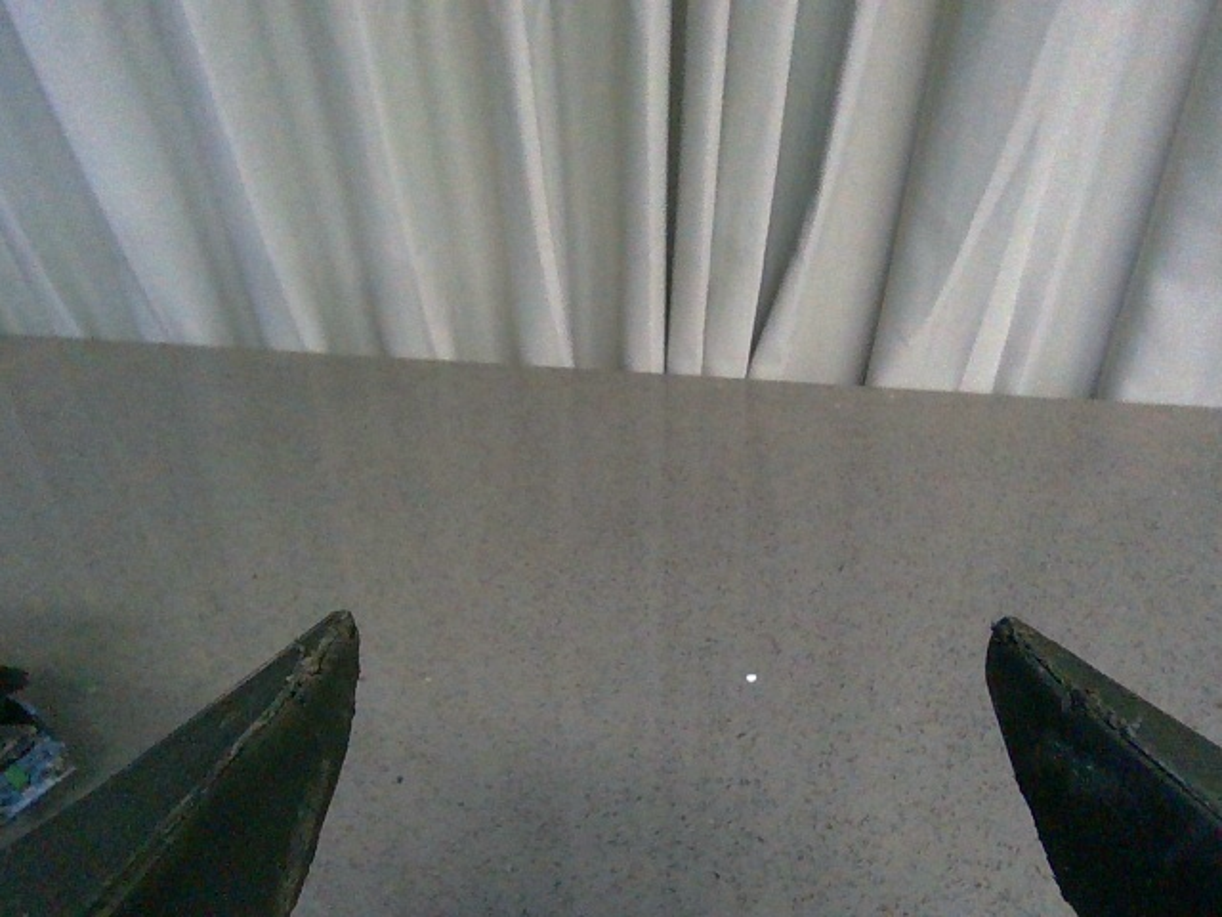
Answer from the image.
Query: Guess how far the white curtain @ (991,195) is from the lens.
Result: 52.7 cm
